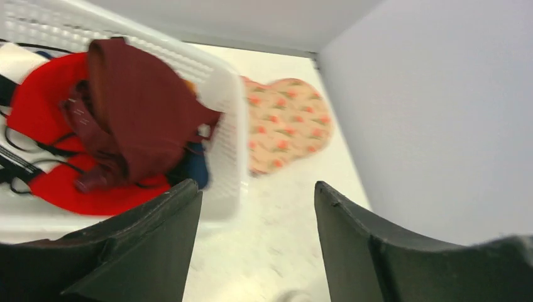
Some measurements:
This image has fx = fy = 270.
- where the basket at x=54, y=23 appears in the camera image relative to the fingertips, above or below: Above.
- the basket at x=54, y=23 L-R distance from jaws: 25.2 cm to the left.
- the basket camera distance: 32.4 cm.
